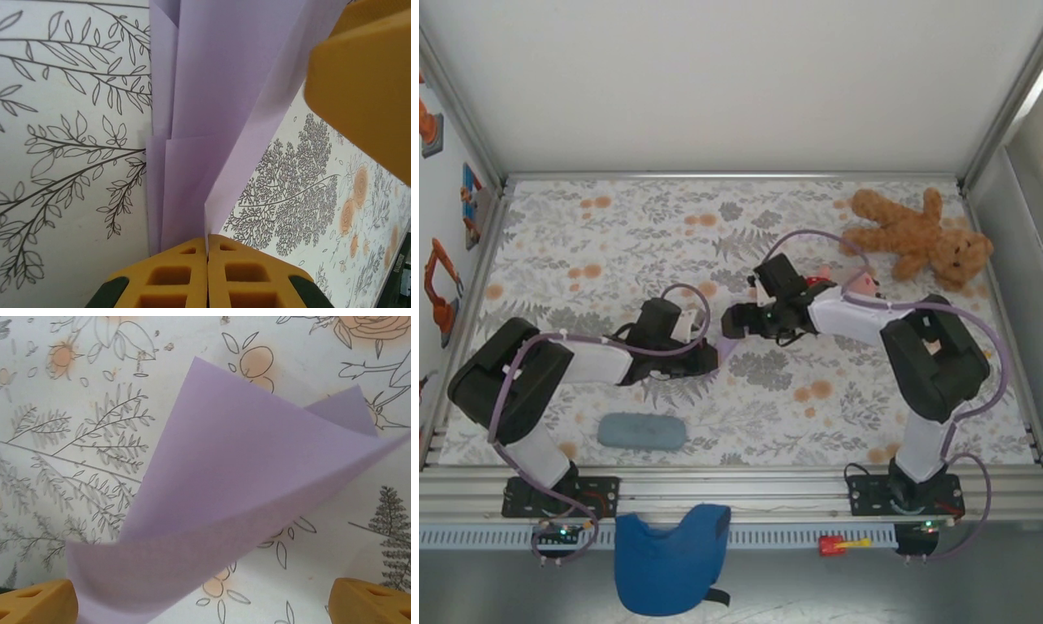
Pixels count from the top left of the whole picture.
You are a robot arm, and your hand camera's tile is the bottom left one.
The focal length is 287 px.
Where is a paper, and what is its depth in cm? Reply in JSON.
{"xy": [236, 504], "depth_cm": 11.2}
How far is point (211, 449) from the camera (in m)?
0.115
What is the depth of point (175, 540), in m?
0.124
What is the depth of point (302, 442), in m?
0.101
